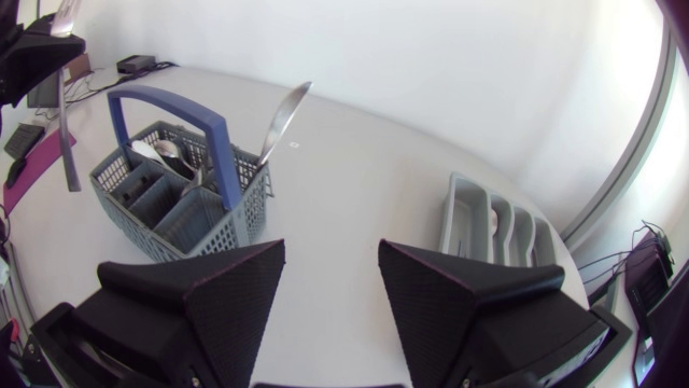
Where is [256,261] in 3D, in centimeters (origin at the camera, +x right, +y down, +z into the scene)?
(-2.8, 2.9, 8.3)

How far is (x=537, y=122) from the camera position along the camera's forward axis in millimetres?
512

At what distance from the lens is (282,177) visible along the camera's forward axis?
0.43 m

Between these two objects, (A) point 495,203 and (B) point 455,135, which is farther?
(B) point 455,135

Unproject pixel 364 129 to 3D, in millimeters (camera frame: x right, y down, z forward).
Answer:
(75, -132, 610)

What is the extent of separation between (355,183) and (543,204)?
73.7cm

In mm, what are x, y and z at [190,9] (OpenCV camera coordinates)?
(-555, -663, 640)

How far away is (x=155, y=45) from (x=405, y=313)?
4.339ft

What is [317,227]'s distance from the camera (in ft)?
1.20

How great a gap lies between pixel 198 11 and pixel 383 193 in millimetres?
909

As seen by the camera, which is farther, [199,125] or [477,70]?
[477,70]

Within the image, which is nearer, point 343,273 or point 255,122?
point 343,273

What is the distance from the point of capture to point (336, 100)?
2.349ft

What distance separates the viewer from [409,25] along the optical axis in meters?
0.51

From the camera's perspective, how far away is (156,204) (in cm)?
23.8

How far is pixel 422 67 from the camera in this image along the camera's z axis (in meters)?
0.57

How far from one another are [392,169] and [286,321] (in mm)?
364

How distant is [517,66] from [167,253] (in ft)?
2.57

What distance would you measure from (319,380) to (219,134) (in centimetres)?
26.9

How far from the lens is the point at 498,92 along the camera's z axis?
1.708ft

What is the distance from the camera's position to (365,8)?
1.708 feet

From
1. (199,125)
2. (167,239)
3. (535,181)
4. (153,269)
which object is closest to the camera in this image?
(153,269)

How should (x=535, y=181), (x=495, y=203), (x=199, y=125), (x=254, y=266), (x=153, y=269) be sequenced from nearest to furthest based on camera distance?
(x=153, y=269) → (x=254, y=266) → (x=199, y=125) → (x=495, y=203) → (x=535, y=181)
